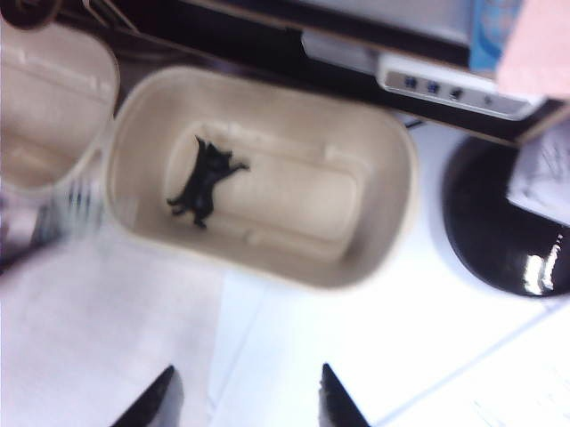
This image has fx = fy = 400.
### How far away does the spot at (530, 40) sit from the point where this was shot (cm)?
12.1

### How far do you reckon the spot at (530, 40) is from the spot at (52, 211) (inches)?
12.5

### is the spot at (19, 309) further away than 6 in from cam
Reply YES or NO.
YES

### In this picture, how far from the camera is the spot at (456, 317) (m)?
0.260

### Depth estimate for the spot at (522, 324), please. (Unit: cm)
25.5

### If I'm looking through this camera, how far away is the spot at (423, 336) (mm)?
262

